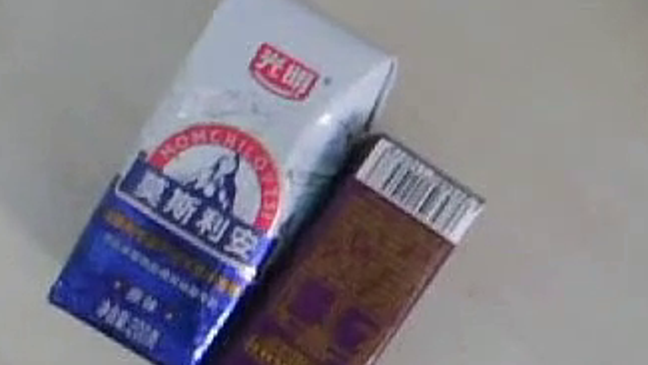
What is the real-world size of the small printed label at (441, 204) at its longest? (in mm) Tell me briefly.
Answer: The length of the small printed label at (441, 204) is about 31 mm.
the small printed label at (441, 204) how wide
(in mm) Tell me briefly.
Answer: The real-world width of the small printed label at (441, 204) is close to 13 mm.
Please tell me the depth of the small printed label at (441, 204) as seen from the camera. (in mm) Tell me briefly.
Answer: The range from the camera to the small printed label at (441, 204) is 245 mm.
